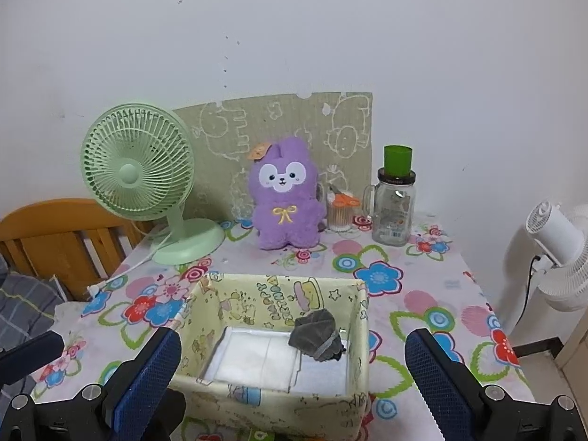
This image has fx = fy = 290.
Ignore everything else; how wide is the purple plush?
About 12.2 centimetres across.
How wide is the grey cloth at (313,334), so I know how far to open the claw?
About 5.3 centimetres across.
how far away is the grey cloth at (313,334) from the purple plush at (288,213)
I'd say 28.2 centimetres.
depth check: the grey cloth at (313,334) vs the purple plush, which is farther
The purple plush, it's more distant.
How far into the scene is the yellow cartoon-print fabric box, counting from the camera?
Estimated at 35.8 centimetres.
